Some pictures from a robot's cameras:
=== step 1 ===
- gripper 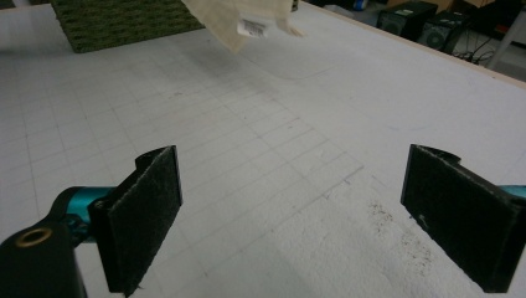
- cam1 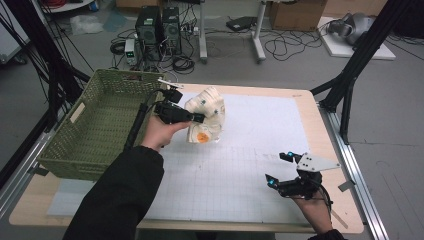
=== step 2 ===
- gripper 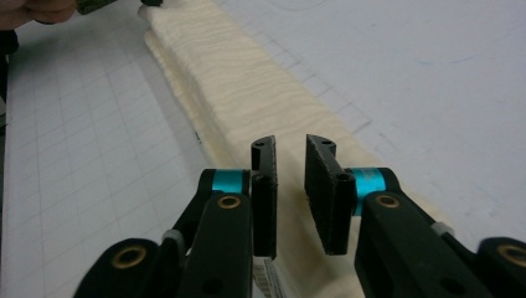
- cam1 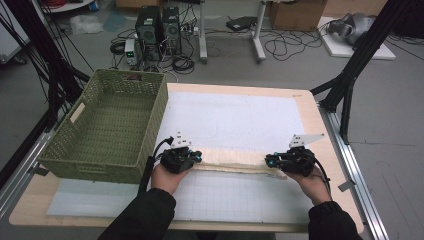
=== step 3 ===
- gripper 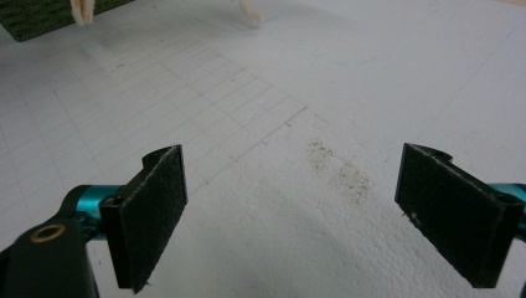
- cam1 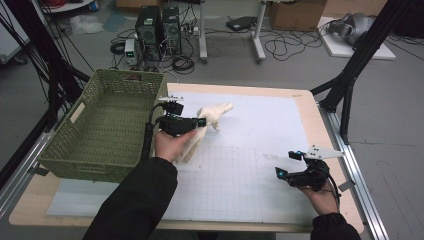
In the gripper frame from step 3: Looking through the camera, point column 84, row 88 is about 0.256 meters away.
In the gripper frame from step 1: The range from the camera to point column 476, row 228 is 0.065 meters.
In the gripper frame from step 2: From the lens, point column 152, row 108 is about 0.218 meters away.
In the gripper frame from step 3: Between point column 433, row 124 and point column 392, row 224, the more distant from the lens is point column 433, row 124.
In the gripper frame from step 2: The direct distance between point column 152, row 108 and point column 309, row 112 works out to 0.128 meters.
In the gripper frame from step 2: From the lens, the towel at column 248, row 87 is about 0.187 meters away.
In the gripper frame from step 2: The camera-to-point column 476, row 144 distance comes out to 0.149 meters.
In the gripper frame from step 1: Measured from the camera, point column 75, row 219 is 0.072 meters away.
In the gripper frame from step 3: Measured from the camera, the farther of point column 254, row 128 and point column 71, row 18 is point column 71, row 18.
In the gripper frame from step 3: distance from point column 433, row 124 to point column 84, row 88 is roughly 0.299 meters
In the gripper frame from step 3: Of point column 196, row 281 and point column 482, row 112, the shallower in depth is point column 196, row 281.
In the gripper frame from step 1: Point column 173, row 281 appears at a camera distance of 0.149 meters.
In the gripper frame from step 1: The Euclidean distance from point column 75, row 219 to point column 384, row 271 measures 0.157 meters.
